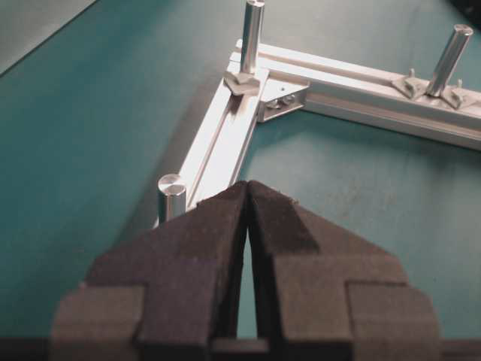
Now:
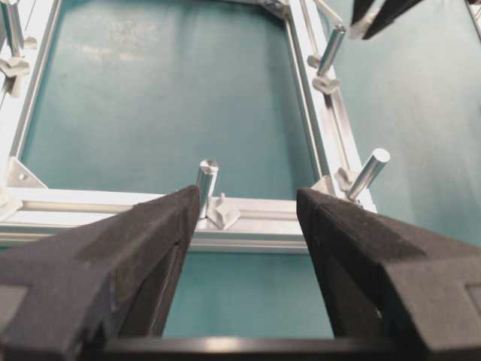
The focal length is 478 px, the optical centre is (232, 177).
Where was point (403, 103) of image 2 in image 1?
out of view
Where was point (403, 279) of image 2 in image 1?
on the gripper
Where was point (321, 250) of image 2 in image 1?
on the gripper
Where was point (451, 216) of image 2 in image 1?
out of view
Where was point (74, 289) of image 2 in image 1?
on the gripper
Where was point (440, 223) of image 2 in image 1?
out of view
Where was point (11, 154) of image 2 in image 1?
out of view
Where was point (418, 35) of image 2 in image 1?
out of view
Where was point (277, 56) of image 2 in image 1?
out of view
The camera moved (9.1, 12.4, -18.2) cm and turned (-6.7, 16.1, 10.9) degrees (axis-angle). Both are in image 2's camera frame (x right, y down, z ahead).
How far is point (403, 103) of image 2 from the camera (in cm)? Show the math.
Same point in image 1: out of view, so can't triangulate
Depth by eye ≈ 50.7 cm
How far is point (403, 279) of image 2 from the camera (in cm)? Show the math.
Same point in image 1: it moves with the camera, so can't triangulate
Depth by eye ≈ 7.6 cm
